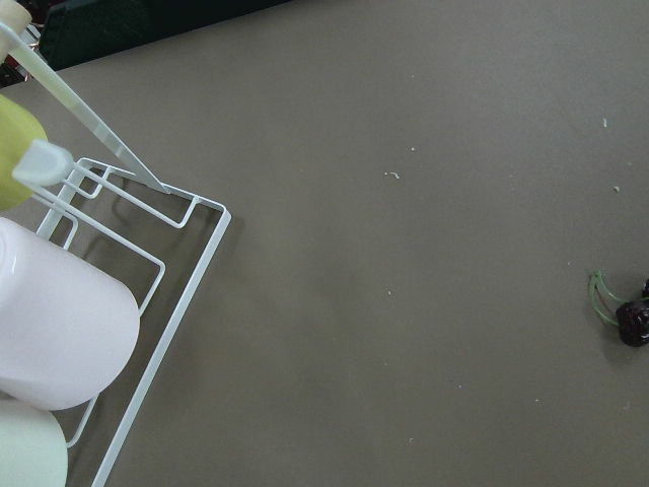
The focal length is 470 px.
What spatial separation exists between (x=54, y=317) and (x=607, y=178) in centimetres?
36.3

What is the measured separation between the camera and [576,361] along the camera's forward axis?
0.307 metres

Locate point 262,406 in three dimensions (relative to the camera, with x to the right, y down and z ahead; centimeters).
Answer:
(-4.2, 10.6, 31.3)

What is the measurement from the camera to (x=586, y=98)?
36.8 centimetres

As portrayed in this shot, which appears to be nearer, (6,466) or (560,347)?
(6,466)

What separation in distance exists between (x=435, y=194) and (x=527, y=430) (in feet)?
0.560

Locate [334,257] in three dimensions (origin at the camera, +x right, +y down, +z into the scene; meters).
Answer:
(0.007, 0.008, 0.343)

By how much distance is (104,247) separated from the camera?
0.358m

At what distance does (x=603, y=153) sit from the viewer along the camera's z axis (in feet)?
1.155

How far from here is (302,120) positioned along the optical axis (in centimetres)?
38.2

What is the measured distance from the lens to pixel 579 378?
11.94 inches

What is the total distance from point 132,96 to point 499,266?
32.8 cm

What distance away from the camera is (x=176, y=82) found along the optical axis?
40.3cm

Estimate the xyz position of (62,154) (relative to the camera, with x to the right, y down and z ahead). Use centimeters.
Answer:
(-11.0, -3.8, 19.8)

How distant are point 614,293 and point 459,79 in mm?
199

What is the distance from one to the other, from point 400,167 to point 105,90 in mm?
261

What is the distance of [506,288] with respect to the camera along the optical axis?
326 mm

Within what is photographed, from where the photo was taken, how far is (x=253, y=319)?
33.2 cm

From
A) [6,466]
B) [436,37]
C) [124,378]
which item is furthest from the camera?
[436,37]

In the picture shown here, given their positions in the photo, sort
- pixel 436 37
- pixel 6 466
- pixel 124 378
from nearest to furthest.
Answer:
pixel 6 466, pixel 124 378, pixel 436 37

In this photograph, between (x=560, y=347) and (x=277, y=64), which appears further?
(x=277, y=64)

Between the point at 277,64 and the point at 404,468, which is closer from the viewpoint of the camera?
the point at 404,468

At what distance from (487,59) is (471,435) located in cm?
29.0
